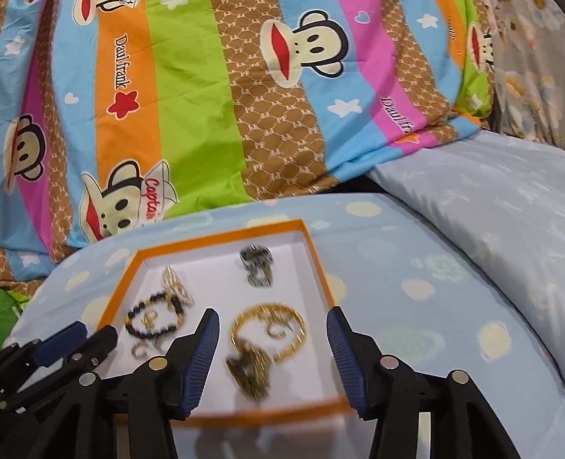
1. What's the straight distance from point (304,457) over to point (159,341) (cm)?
Around 15.6 cm
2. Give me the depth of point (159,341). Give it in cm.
Around 18.9 cm
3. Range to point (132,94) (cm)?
Around 38.7 cm
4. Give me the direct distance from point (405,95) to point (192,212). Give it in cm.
Around 51.2 cm
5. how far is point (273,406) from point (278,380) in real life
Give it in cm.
Around 2.0 cm
